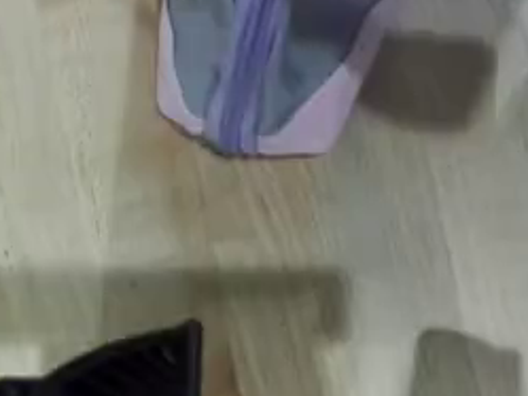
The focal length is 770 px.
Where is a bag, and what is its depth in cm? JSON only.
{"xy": [278, 9], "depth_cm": 23.2}
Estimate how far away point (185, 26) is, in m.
0.264
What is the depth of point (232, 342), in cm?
29.8
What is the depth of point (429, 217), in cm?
30.4
